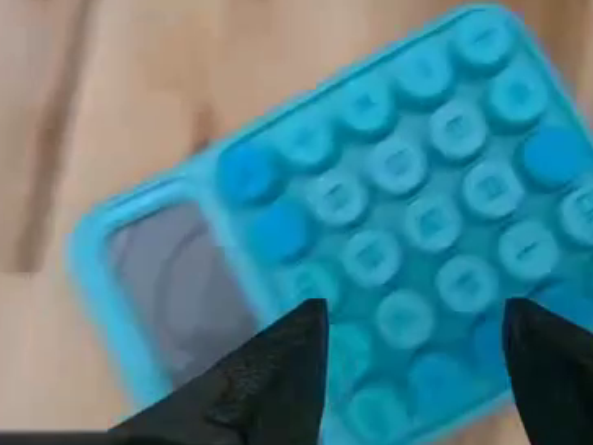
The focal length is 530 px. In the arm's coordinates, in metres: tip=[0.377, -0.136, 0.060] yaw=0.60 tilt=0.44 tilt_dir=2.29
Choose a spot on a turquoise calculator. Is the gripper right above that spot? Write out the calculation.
Turquoise calculator: pixel (412, 199)
Where the gripper would land: (417, 314)
Offset right in the image ≈ -0.001 m
Offset up in the image ≈ 0.031 m
Image right, in the arm's axes = (cos(yaw), sin(yaw)) = (cos(0.60), sin(0.60)) = (0.825, 0.565)
Image up, in the arm's axes = (-sin(yaw), cos(yaw)) = (-0.565, 0.825)
Move = offset right × image right + offset up × image up = -0.001 × (0.825, 0.565) + 0.031 × (-0.565, 0.825) = (-0.018, 0.025) m
Goal = tip + move = (0.377, -0.136) + (-0.018, 0.025) = (0.359, -0.111) m
Length of the move = √((-0.018)² + 0.025²) = 0.031 m
Lined up (within 0.02 m)? 0.031 ≥ 0.02, so no
